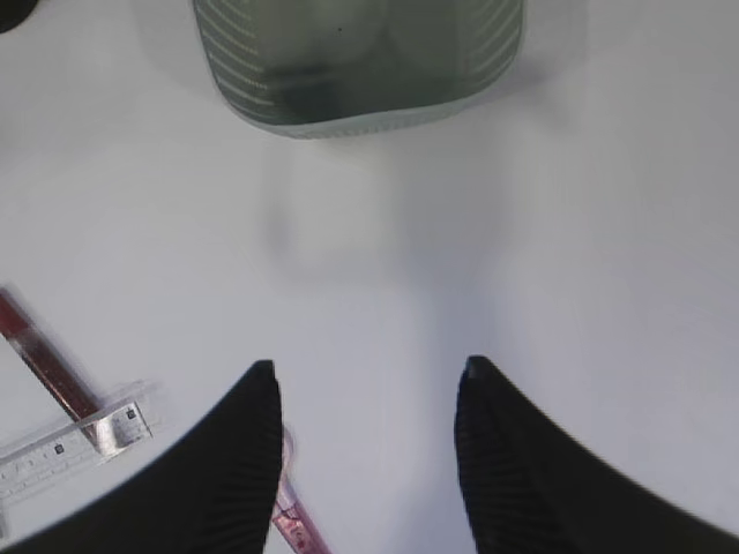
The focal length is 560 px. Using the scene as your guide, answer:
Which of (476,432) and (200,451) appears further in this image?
(476,432)

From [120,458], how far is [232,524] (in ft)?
1.066

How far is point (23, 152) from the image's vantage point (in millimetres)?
363

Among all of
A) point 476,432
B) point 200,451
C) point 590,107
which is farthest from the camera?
point 590,107

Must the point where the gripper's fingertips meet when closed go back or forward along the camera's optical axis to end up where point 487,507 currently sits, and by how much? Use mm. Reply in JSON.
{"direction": "back", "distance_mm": 24}

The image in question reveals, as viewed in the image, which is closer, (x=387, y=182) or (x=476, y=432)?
(x=476, y=432)

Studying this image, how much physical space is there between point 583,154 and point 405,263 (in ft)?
0.416

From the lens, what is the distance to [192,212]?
357 mm

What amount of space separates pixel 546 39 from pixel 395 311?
189mm

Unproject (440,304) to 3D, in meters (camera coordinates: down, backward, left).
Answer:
(0.030, -0.351, -0.043)

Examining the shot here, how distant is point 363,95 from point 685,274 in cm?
22.4

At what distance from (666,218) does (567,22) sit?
5.24 inches

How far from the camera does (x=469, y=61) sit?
34.4 centimetres

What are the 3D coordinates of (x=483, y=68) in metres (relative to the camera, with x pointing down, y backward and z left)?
(-0.107, -0.324, -0.064)

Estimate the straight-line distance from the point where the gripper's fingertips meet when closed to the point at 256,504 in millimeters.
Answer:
35

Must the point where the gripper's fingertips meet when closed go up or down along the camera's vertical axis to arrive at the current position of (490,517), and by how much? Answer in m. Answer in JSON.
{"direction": "down", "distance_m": 0.019}

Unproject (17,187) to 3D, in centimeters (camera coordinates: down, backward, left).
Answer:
(-4.4, -36.3, 22.4)

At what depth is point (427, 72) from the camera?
0.351m

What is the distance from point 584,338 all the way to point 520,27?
0.188 m

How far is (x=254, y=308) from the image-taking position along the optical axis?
14.02 inches

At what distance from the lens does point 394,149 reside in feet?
1.151

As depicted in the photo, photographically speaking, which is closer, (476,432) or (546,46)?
(476,432)

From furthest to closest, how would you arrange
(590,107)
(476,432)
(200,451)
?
(590,107)
(476,432)
(200,451)

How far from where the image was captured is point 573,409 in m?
0.349

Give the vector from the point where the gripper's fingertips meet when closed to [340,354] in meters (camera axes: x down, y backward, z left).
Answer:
(0.036, -0.233, 0.019)

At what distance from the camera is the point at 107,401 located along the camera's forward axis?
36.1cm

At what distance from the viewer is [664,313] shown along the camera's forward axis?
13.62 inches
